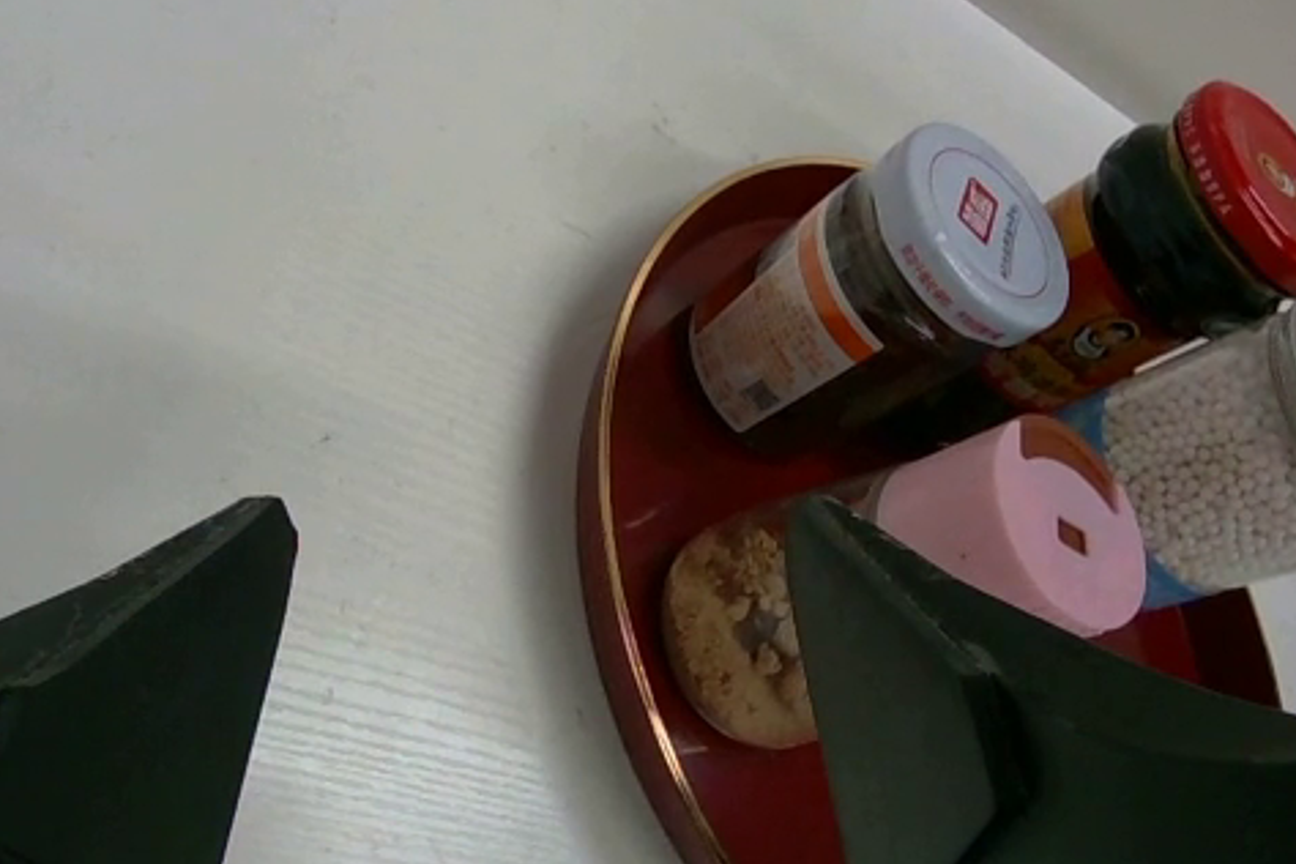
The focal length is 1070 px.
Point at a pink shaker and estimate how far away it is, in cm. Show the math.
Pixel: (1015, 509)
Endpoints: (940, 454), (1145, 595)
Size in the image = √((1145 − 940)² + (595 − 454)²) = 249 px
True size ≈ 5.0 cm
Depth = focal length × true size ÷ size in the image = 1070 × 5.0 ÷ 249 = 21.5 cm
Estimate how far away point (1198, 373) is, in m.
0.256
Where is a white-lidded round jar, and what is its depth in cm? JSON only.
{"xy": [1294, 444], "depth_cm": 23.0}
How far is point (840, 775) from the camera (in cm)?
12.3
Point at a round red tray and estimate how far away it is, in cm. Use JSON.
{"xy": [747, 818], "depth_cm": 27.4}
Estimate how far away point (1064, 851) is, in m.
0.068
